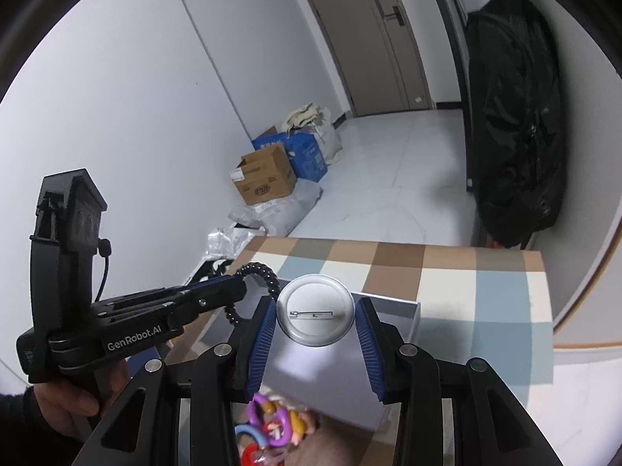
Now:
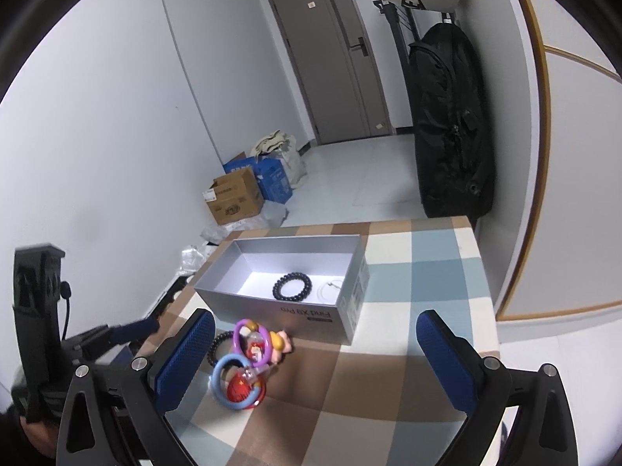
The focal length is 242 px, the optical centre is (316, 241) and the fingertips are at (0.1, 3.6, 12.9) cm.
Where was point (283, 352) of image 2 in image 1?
[305, 433]
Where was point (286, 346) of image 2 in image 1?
[308, 429]
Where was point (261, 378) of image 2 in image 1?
[277, 458]
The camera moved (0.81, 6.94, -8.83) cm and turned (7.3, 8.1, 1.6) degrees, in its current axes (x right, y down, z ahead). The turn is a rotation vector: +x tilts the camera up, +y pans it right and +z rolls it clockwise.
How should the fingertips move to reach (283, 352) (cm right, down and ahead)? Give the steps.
Match in image 1: (305, 433)
Lens distortion: too large to triangulate
Depth by eye ~ 22.0 cm
Right of the camera ~ -3.3 cm
Down from the camera ~ 11.0 cm
Offset = (right, down, depth) - fingertips = (-3.3, 11.0, 22.0) - (0.1, 3.6, 12.9) = (-3.4, 7.4, 9.1) cm
Between the fingers? no
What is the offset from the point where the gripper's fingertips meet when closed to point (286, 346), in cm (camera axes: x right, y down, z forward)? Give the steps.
Match in image 1: (308, 429)
Lens distortion: too large to triangulate
Depth by eye ~ 22.0 cm
Right of the camera ~ -3.0 cm
Down from the camera ~ 10.3 cm
Offset = (right, down, depth) - fingertips = (-3.0, 10.3, 22.0) - (0.1, 3.6, 12.9) = (-3.1, 6.7, 9.1) cm
Between the fingers? no
